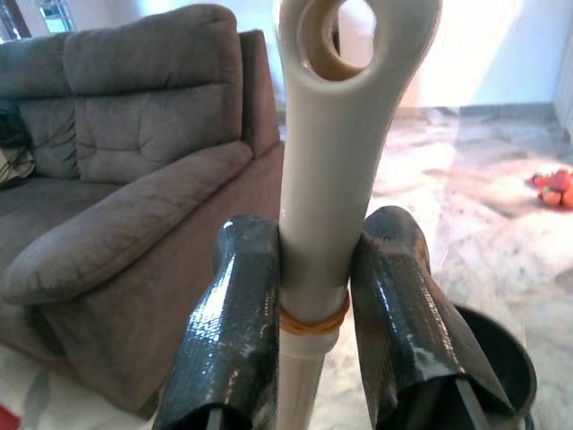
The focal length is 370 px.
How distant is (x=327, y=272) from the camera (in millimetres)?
89

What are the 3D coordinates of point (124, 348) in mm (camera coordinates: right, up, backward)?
(-365, -298, -806)

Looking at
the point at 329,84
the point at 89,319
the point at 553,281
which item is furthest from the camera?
the point at 553,281

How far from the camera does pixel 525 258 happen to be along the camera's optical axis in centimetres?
126.5

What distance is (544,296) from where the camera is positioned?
111.0 cm

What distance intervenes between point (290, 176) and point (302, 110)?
17mm

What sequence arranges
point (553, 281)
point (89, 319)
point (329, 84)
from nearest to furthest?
point (329, 84)
point (89, 319)
point (553, 281)

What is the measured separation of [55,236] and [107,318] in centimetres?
20.6

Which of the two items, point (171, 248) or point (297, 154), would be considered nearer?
point (297, 154)

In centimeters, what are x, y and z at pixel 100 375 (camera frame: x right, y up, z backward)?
(-44.4, -38.1, -85.8)

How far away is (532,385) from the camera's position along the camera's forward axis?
23.52 inches

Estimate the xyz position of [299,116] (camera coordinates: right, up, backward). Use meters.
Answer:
(0.002, 0.019, -0.071)

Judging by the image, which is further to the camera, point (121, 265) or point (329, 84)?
point (121, 265)

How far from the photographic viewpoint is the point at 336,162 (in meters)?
0.074

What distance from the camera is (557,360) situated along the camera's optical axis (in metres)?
0.924

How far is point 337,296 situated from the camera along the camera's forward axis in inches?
3.88

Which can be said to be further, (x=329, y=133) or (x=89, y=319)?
(x=89, y=319)

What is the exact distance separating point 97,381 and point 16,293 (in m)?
0.306

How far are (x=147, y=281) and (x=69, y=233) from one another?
19.0cm

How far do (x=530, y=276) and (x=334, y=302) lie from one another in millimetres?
1349

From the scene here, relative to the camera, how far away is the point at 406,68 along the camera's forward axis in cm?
6.9

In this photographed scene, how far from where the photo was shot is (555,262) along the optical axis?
48.45 inches
